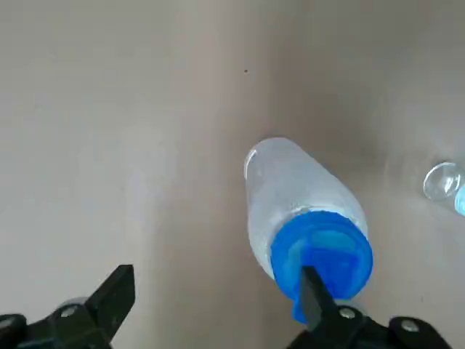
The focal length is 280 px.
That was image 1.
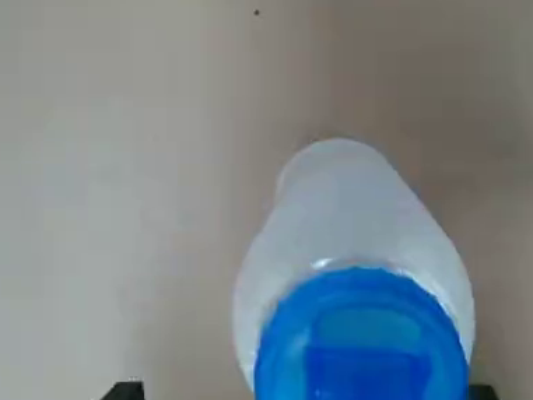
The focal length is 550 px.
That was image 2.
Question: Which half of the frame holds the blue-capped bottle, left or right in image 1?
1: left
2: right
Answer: 2

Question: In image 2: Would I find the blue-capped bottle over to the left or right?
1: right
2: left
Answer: 1

